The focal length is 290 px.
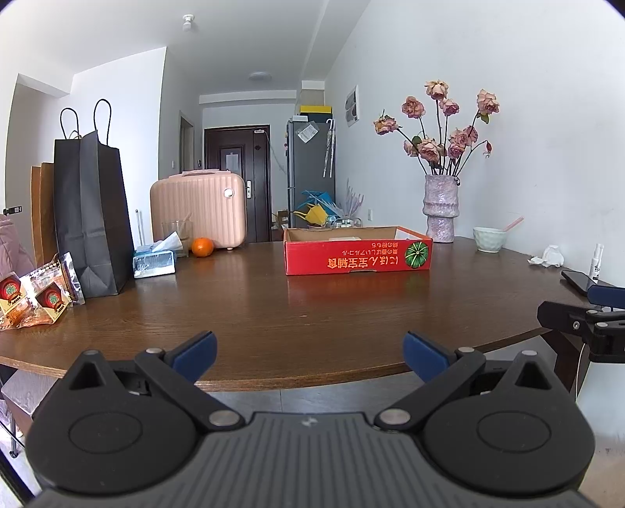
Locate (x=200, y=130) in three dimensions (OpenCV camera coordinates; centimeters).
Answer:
(-187.5, -221.9, 436.5)

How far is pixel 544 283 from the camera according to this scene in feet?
1.55

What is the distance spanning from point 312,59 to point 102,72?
252.2cm

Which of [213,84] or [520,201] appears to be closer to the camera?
[520,201]

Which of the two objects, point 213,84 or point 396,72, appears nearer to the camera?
point 396,72

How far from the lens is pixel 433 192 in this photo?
0.91m

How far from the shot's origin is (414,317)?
38.1 centimetres

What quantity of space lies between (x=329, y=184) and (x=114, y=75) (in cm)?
293.0

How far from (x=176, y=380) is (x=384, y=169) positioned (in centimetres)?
204.4

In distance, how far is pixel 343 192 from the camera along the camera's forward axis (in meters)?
3.02

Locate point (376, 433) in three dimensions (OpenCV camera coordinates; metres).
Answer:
(0.014, 0.037, 0.053)

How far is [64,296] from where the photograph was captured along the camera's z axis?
15.16 inches

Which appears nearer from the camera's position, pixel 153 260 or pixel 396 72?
pixel 153 260

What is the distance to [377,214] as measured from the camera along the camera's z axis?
2.12m

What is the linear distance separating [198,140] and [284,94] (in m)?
1.62

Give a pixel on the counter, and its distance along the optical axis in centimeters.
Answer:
[313, 313], 40.6 centimeters

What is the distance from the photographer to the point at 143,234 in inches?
106.96

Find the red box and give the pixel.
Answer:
(358, 256)

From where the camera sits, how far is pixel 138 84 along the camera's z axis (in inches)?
90.72
